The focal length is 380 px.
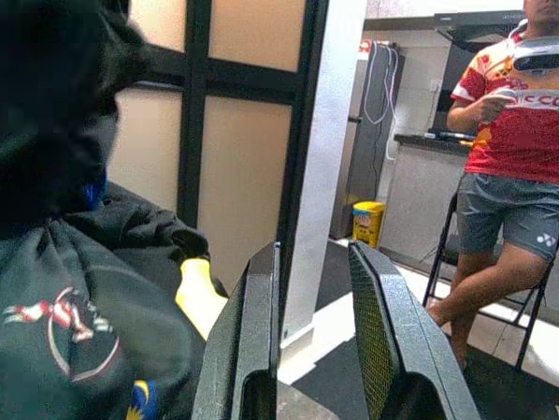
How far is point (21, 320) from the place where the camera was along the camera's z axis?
13.7cm

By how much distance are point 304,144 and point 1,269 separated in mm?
952

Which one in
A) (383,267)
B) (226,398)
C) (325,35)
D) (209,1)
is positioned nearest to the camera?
(226,398)

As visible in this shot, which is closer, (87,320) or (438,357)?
(438,357)

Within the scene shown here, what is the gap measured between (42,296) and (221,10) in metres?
0.848

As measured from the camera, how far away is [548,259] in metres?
1.101

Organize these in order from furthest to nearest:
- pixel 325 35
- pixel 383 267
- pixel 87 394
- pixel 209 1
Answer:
pixel 325 35, pixel 209 1, pixel 87 394, pixel 383 267

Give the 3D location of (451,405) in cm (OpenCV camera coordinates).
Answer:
(2.9, 3.3, 6.4)

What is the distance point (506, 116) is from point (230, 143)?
2.874 feet

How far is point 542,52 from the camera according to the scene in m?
1.112

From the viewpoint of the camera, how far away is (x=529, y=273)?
1101 mm

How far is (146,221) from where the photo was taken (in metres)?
0.296

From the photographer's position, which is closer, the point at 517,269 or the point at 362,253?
the point at 362,253

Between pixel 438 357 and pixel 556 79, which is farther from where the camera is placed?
pixel 556 79

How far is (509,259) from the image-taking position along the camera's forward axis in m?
1.132

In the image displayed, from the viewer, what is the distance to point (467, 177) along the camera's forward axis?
4.204 feet

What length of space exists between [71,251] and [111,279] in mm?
24

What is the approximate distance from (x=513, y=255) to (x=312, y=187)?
24.70 inches

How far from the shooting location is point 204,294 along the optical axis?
0.290 metres

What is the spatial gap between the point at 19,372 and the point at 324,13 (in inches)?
41.32

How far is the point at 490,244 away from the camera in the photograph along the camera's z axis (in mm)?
1248

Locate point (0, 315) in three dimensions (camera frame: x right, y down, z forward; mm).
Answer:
(-99, 38, 136)

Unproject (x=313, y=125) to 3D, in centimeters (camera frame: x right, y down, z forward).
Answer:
(9.8, -24.1, 108.5)
